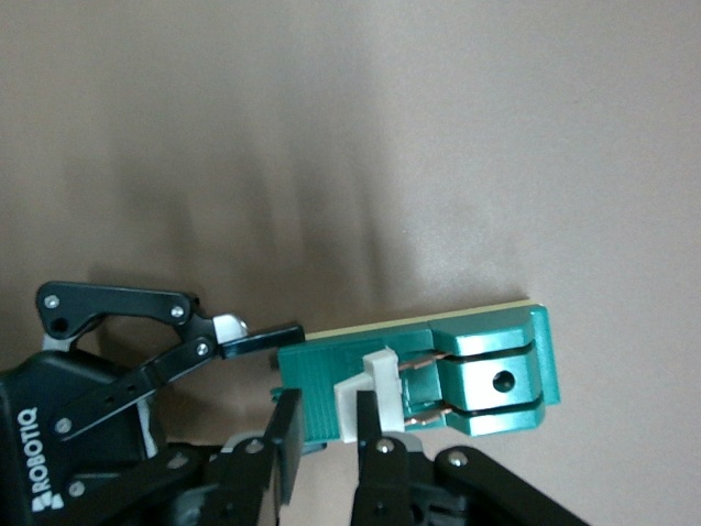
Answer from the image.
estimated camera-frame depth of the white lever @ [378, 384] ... 6.3 in
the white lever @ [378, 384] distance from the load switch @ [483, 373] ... 1.6 in
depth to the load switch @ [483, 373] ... 6.4 in
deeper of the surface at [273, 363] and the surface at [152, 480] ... the surface at [273, 363]
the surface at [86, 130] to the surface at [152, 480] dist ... 7.3 in
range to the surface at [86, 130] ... 8.4 in
